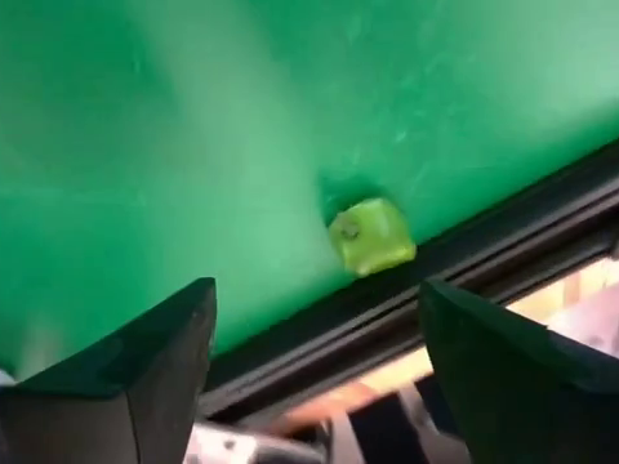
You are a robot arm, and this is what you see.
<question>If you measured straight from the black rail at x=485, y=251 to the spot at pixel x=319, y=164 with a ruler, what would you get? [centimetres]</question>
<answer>About 10.1cm.</answer>
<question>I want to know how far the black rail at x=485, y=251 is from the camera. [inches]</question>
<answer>The camera is 8.0in from the black rail at x=485, y=251.</answer>
